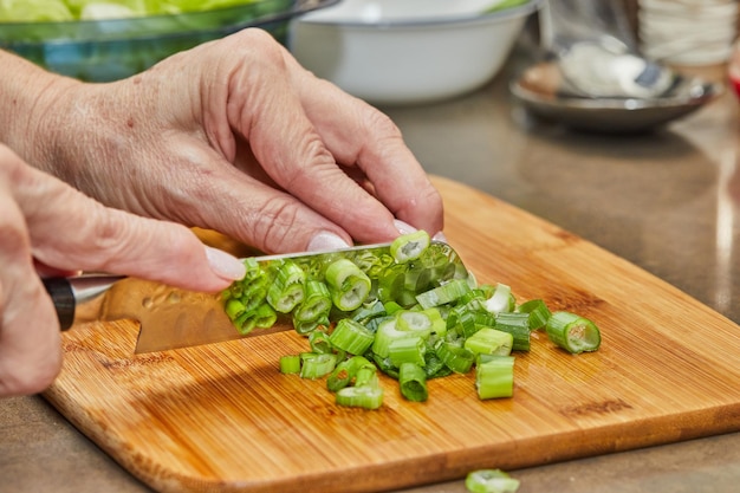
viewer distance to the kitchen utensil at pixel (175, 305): 0.646 meters.
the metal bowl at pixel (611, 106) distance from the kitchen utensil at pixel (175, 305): 0.367 meters.
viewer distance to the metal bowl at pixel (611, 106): 0.941 meters.
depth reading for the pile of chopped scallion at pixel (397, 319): 0.667 meters.
